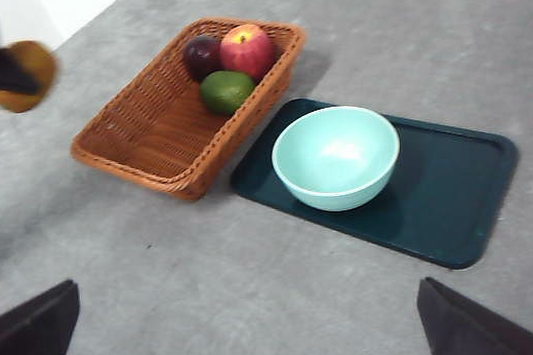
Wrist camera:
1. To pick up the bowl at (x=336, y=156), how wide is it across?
Maybe 11.9 cm.
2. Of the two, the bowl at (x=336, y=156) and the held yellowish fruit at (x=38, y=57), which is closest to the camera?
The held yellowish fruit, it seems.
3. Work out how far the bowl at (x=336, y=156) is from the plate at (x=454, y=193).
I get 12.1 cm.
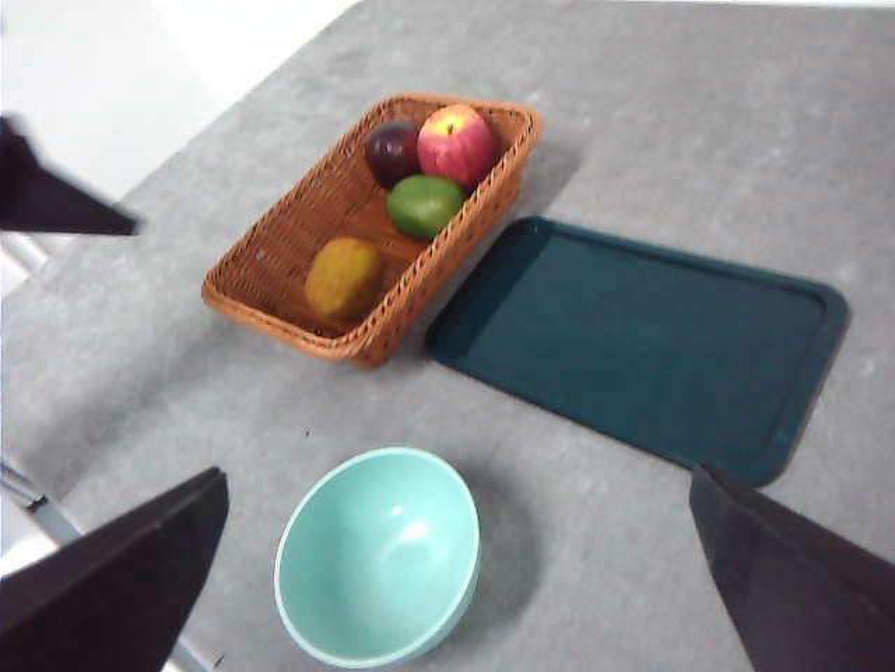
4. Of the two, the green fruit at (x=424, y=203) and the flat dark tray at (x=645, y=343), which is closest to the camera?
The flat dark tray, it seems.
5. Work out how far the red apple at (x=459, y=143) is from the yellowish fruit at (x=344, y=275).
I get 14.7 cm.
